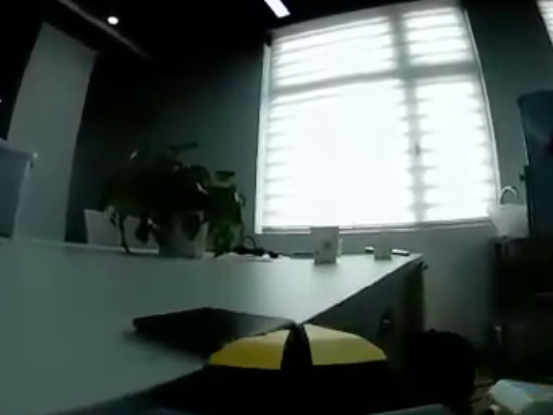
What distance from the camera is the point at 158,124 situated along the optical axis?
9.929 feet

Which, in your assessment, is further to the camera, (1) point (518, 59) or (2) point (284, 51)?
(2) point (284, 51)

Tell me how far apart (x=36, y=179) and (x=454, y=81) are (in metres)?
3.380

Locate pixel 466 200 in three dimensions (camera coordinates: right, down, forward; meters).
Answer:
(1.199, -0.017, 1.943)

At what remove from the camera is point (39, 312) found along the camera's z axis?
5.00 inches

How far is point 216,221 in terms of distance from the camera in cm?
93.3

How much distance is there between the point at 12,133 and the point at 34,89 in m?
0.450

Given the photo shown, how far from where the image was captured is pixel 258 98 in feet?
8.412

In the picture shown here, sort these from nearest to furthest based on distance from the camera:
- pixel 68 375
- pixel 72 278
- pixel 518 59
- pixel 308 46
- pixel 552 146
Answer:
pixel 68 375 → pixel 72 278 → pixel 552 146 → pixel 518 59 → pixel 308 46

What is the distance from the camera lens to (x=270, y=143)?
2.584 m

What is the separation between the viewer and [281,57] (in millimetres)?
2658

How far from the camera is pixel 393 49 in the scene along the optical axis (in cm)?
226.3

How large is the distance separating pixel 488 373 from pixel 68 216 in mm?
3484

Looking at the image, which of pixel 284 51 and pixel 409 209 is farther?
pixel 284 51

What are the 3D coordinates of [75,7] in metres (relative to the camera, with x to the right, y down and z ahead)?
(-1.853, -1.698, 2.284)

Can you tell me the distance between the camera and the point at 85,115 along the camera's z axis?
3.070 meters

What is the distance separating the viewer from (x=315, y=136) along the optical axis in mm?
2437

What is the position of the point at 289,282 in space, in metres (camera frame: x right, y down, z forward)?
(0.013, 0.080, 0.355)

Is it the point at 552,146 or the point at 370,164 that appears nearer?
the point at 552,146

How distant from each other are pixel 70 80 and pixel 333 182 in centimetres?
254.7

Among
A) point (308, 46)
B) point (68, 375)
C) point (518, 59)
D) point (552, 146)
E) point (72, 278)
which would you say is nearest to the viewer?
point (68, 375)

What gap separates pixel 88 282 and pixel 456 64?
8.321ft

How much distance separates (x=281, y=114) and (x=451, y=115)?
1275mm
